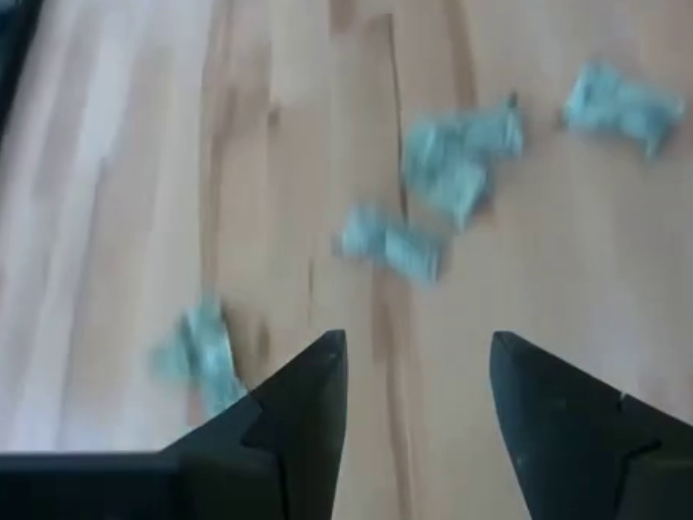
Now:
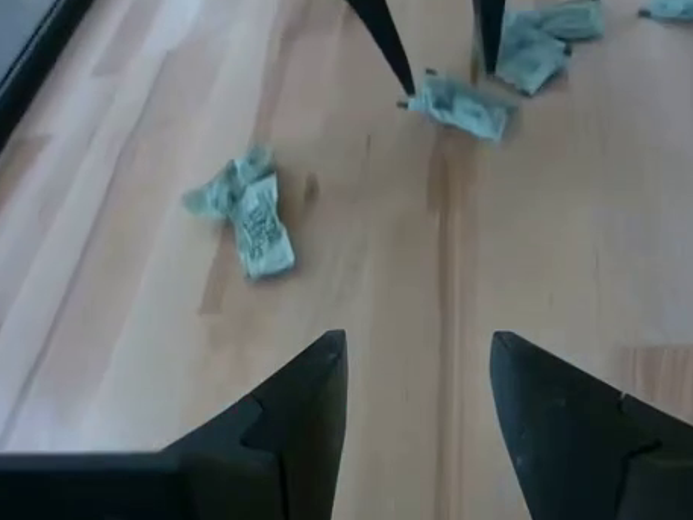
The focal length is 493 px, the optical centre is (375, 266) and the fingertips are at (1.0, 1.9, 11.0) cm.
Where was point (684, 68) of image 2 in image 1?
[604, 186]
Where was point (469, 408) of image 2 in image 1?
out of view
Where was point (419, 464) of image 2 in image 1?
out of view
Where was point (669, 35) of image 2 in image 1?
[586, 150]
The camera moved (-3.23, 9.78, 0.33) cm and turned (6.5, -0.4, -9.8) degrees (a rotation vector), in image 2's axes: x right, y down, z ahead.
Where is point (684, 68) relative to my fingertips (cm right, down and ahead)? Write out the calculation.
Same point in image 1: (604, 186)
Lens distortion: small
With the camera's turn undone = (604, 186) rotated by (-6.5, 0.4, 9.8) degrees = (612, 282)
Parallax in y = 282 − 68 = 214 px
Pixels from centre = 282 − 266 = 16 px
Depth = (focal length × move down − pixels from centre × move ahead) ÷ parallax = (493 × 9.78 − 16 × 0.33) ÷ 214 = (4821.54 − 5.28) ÷ 214 = 4816.26 ÷ 214 = 22.5 cm
Right of the camera ≈ 14.3 cm
Down from the camera ≈ -9.2 cm
Offset = (right, down, depth) − fingertips = (14.3, -9.2, 22.5) − (1.0, 1.9, 11.0) = (13.3, -11.1, 11.5) cm
Between the fingers? no
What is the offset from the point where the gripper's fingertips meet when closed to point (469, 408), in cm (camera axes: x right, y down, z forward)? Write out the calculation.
Same point in image 1: out of view, so can't triangulate
Depth by eye ≈ 17.4 cm
Right of the camera = (x − centre x) × depth ÷ focal length = (469 − 375) × 17.4 ÷ 493 = 3.3 cm
Down from the camera = (y − centre y) × depth ÷ focal length = (408 − 266) × 17.4 ÷ 493 = 5.0 cm
Offset = (right, down, depth) − fingertips = (3.3, 5.0, 17.4) − (1.0, 1.9, 11.0) = (2.3, 3.1, 6.4) cm
Between the fingers? no
